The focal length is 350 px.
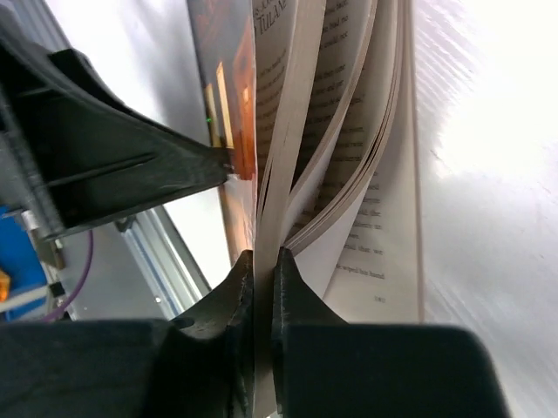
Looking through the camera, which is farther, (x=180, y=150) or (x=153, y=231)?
(x=153, y=231)

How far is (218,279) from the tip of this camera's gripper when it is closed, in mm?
154

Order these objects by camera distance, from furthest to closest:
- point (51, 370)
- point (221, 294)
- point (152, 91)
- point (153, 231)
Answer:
1. point (153, 231)
2. point (152, 91)
3. point (221, 294)
4. point (51, 370)

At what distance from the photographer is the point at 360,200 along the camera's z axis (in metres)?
0.15

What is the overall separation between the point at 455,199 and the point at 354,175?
0.04 m

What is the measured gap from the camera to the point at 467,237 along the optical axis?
0.451 feet

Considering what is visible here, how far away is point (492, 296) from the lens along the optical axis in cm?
13.7

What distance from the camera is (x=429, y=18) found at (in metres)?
0.13

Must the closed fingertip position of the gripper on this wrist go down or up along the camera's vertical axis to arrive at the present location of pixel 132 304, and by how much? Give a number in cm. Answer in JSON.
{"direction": "down", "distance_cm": 10.8}

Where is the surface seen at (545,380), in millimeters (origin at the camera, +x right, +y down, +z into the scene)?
(102, 65, 131)

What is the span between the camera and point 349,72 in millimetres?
136

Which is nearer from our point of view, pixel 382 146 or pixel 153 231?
pixel 382 146

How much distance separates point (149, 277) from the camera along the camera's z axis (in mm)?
396

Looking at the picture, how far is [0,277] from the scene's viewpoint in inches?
65.67

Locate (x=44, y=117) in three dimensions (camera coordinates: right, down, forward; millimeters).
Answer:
(-106, -42, 153)

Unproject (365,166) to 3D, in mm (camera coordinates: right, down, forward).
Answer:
(35, -18, 143)

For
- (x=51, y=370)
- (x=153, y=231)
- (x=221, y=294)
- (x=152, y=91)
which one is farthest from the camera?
(x=153, y=231)

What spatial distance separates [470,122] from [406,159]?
0.03m

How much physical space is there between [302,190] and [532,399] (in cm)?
12.5

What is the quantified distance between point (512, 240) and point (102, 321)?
5.48 inches

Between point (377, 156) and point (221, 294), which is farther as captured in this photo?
point (377, 156)

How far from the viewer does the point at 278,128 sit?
0.371 ft

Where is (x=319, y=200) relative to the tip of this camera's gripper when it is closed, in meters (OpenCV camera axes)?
(0.023, -0.024, 0.006)

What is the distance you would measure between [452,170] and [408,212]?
2.7 centimetres

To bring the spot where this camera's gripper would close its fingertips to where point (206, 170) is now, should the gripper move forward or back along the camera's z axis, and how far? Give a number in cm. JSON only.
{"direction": "forward", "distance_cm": 2.4}

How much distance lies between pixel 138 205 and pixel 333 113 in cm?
10.3

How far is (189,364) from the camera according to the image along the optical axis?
39mm
